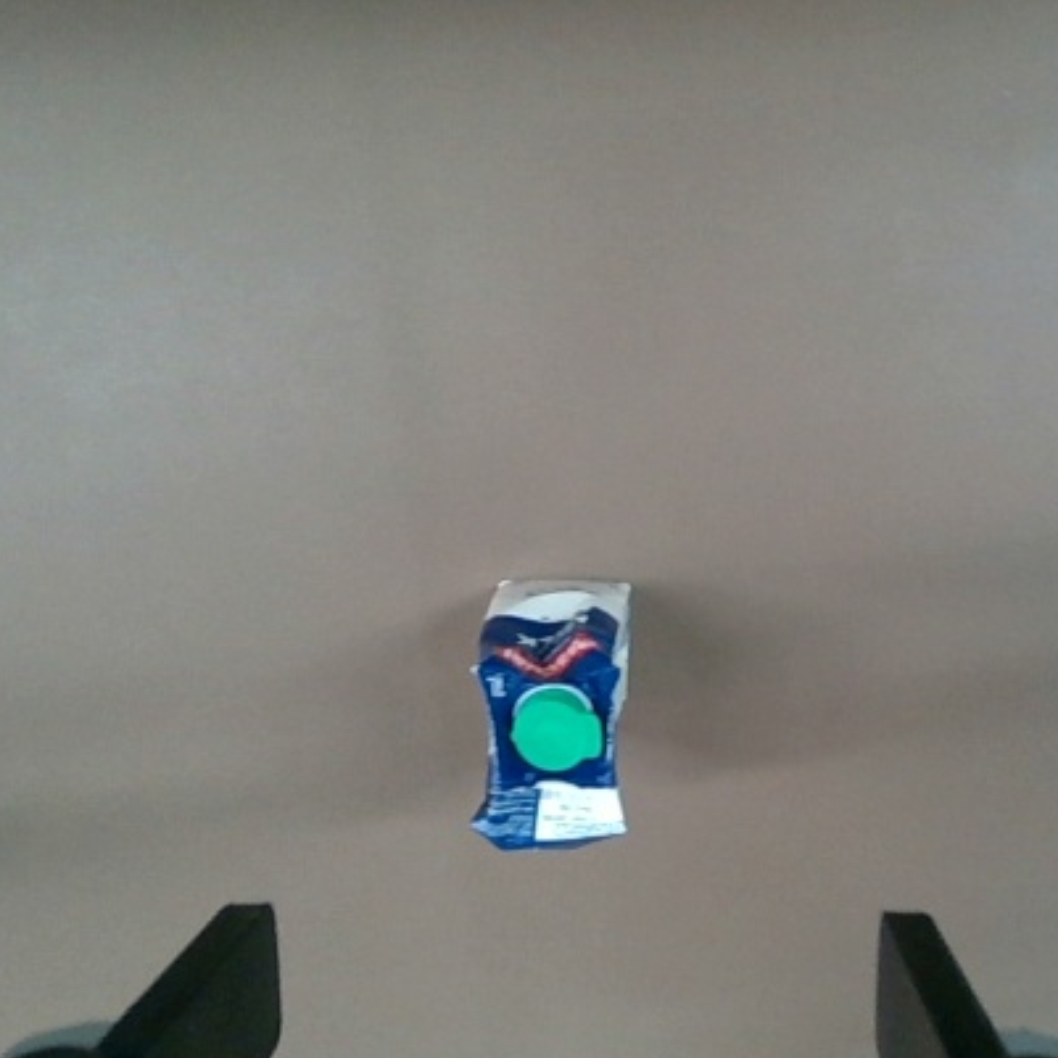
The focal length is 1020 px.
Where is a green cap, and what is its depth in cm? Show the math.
Position in the image: (558, 732)
Edge pixels: (536, 687), (572, 766)
Size in pixels = √((572 - 536)² + (766 - 687)²) = 87 px
True size ≈ 3.5 cm
Distance = focal length · true size / size in pixels = 1020 · 3.5 / 87 = 41.0 cm
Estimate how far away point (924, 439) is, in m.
0.584
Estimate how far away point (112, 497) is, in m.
0.578
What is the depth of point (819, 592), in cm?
59.7
